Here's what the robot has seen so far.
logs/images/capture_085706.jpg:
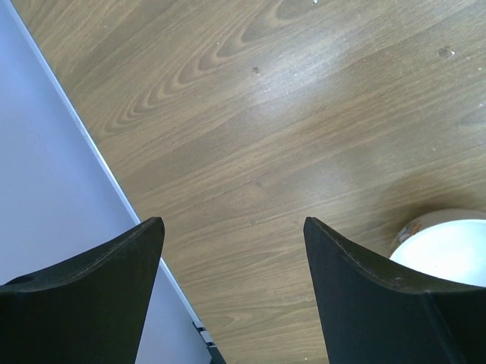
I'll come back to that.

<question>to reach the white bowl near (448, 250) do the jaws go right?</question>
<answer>yes</answer>
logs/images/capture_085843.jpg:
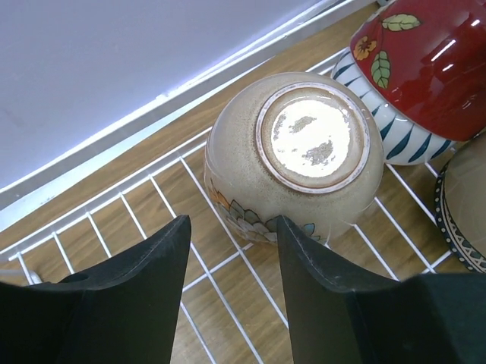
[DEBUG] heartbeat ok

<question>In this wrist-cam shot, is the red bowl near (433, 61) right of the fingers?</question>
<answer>yes</answer>
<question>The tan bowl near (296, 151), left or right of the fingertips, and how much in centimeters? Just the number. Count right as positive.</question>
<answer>3.1</answer>
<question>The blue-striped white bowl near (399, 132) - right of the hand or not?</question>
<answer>yes</answer>
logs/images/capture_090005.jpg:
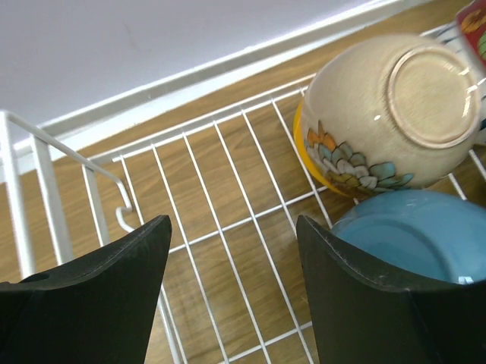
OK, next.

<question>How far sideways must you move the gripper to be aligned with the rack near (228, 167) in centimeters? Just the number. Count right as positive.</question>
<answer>-1.0</answer>
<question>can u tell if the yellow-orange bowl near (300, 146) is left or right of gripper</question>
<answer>right</answer>
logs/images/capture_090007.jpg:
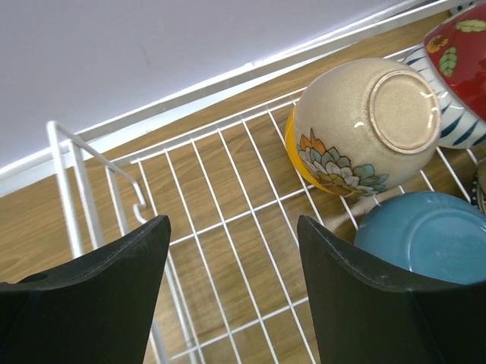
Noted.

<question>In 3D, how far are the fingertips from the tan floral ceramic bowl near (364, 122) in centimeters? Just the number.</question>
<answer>11.7</answer>
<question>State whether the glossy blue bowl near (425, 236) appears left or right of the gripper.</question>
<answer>right</answer>
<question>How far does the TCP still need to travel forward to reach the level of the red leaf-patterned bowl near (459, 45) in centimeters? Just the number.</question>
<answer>15.0</answer>
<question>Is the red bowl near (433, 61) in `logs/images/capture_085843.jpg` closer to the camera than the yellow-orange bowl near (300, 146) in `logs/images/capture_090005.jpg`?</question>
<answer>yes</answer>
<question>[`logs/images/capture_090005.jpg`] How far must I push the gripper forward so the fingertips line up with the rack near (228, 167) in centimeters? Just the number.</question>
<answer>11.4</answer>
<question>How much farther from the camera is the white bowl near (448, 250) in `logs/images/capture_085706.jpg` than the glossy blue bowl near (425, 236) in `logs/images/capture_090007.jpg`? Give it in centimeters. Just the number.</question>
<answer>5.8</answer>
